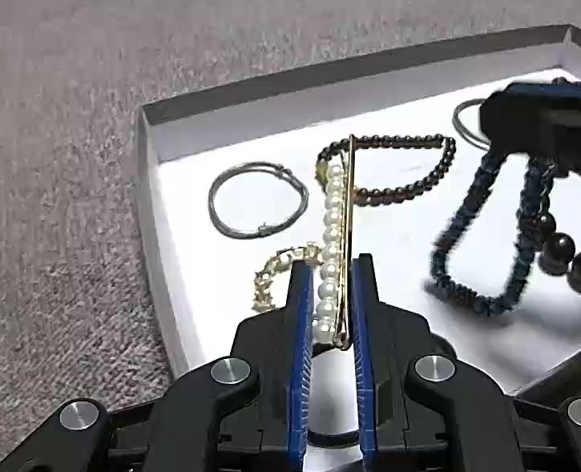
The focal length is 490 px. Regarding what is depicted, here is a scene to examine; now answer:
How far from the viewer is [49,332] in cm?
17.7

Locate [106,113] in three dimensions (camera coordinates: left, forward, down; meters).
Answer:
(0.113, 0.279, -0.070)

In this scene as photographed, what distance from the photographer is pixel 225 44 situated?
13.30 inches

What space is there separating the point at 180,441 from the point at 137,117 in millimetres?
185

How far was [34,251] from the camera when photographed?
20.5 centimetres

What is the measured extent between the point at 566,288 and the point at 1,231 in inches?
10.15

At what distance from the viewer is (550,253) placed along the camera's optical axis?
0.185 metres

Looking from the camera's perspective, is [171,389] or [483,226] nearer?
[171,389]

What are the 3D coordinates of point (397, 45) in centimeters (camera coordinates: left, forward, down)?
(-7.7, 33.4, -13.8)

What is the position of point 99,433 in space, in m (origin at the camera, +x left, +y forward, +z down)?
(0.031, 0.072, 0.033)

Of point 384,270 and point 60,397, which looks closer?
point 60,397

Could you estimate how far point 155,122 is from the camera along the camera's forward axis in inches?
9.38

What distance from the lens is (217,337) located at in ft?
0.589

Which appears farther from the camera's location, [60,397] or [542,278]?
[542,278]

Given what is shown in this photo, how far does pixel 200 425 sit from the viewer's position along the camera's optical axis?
0.242 feet

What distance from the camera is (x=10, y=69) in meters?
0.321

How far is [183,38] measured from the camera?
1.138 ft

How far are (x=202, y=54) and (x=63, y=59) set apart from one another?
11.1cm

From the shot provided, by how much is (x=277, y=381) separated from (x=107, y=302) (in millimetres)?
124

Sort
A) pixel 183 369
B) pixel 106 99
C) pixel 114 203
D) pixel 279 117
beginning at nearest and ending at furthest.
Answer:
pixel 183 369 → pixel 114 203 → pixel 279 117 → pixel 106 99

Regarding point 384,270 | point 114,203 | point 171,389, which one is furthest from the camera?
point 114,203

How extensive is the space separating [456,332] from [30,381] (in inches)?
6.27

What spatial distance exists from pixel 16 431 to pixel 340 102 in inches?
8.86
